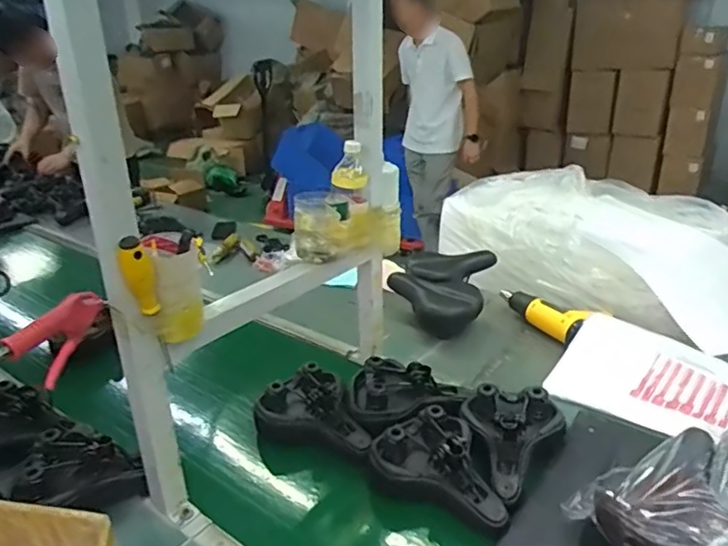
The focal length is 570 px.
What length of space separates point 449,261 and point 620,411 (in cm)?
60.8

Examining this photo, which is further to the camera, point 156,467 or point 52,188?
point 52,188

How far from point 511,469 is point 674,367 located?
50.4cm

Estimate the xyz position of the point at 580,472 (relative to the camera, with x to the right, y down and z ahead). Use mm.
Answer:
(351, 324, 927)

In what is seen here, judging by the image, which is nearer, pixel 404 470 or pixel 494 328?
pixel 404 470

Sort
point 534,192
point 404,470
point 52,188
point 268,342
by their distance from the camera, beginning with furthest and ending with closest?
1. point 52,188
2. point 534,192
3. point 268,342
4. point 404,470

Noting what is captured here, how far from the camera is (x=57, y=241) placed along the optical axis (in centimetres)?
178.7

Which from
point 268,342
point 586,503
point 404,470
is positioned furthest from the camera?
point 268,342

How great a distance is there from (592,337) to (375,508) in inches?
24.52

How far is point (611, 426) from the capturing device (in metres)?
1.06

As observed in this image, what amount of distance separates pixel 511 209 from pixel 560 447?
0.87m

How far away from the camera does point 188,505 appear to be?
0.89 m

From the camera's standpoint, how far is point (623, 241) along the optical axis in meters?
1.43

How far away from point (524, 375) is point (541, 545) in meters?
0.45

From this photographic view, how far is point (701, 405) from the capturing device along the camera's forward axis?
1.13 metres

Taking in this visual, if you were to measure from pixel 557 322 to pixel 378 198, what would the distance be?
0.54 metres

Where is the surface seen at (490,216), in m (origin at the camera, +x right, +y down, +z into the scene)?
(0.383, -0.171, 1.724)

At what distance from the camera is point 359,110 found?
1.05m

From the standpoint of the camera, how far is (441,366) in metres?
1.29

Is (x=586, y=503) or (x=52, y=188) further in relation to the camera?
(x=52, y=188)

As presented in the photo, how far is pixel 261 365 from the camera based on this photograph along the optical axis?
1573mm

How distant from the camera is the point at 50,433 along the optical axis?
0.90 m

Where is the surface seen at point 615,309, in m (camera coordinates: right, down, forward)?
(0.639, 0.093, 1.448)
